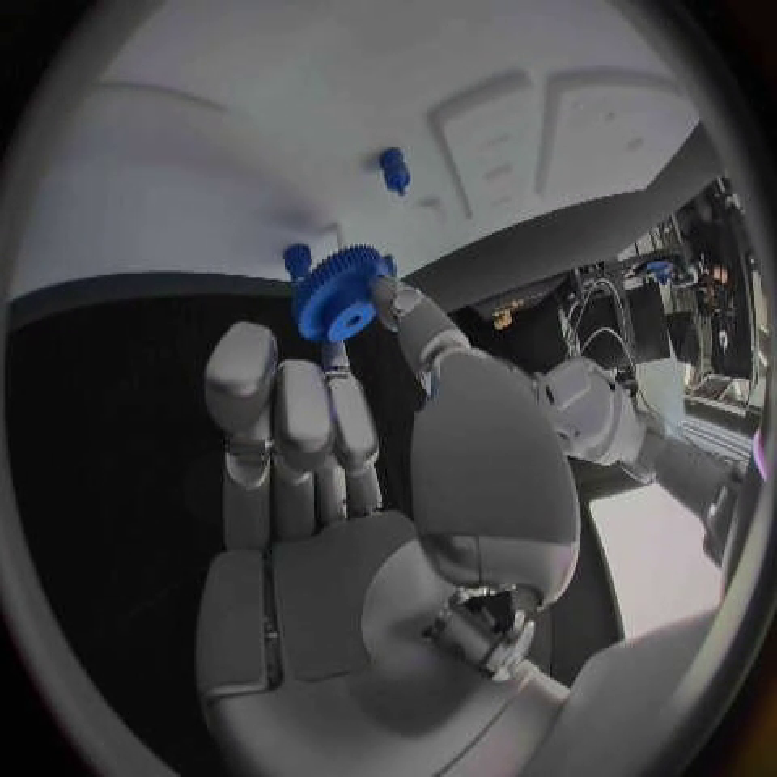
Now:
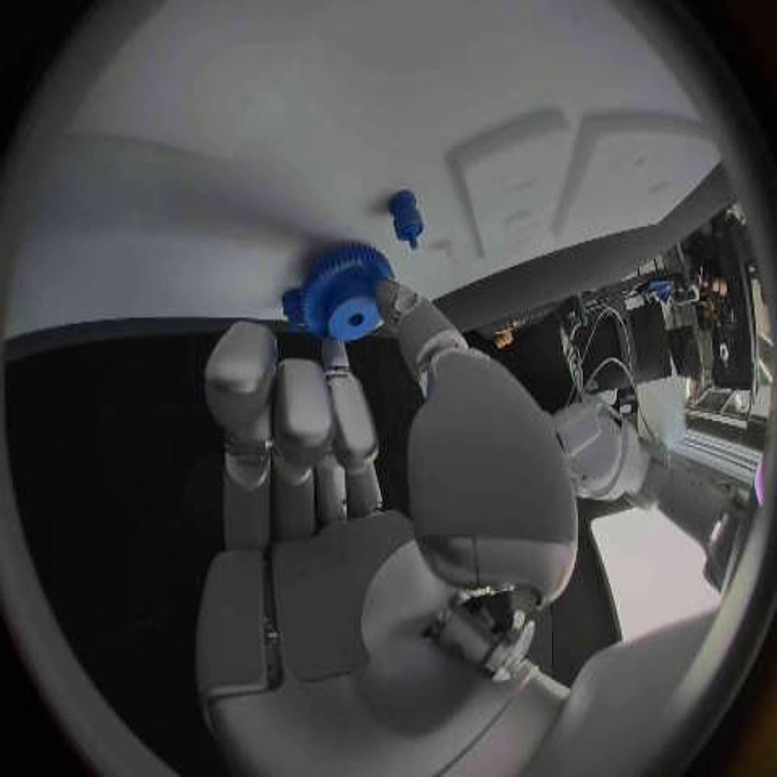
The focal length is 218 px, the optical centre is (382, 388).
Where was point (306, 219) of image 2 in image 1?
[305, 174]
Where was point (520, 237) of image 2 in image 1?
[505, 196]
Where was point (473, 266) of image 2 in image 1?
[462, 227]
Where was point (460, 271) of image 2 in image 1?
[450, 233]
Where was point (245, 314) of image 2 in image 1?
[244, 275]
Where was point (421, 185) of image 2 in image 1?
[407, 142]
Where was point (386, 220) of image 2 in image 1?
[376, 173]
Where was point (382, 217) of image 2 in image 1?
[373, 171]
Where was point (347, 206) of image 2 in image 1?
[341, 162]
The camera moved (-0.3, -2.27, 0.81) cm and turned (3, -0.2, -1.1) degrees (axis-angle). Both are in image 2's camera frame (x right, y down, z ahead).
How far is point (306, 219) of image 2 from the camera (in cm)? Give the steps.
Same point in image 1: (305, 174)
Lens distortion: too large to triangulate
Estimated depth ~ 8.3 cm
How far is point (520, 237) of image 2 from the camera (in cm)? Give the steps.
Same point in image 1: (505, 196)
Lens distortion: too large to triangulate
Estimated depth ~ 13.1 cm
